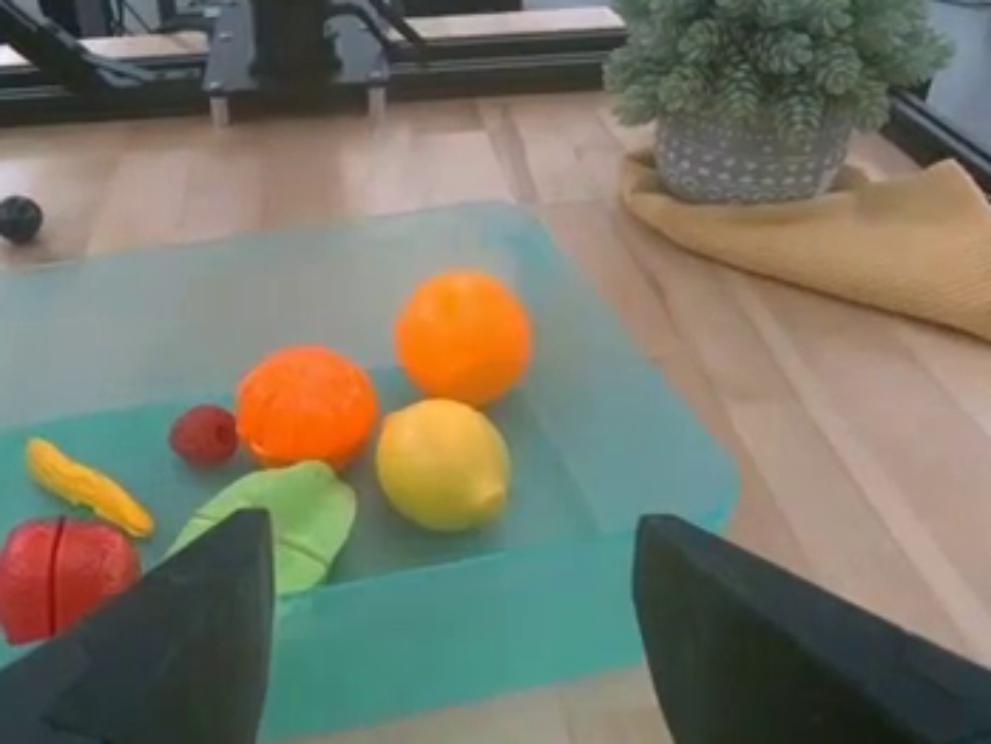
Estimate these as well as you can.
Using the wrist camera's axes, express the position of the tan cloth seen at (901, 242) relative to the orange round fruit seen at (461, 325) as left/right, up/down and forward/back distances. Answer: Right by 20.9cm; up by 4.5cm; forward by 7.3cm.
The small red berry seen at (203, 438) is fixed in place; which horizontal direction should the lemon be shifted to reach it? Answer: Left.
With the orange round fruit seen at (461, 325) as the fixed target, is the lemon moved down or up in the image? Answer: Up.
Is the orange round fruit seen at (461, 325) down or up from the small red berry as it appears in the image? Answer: Up.
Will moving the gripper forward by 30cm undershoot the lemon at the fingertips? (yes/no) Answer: No.
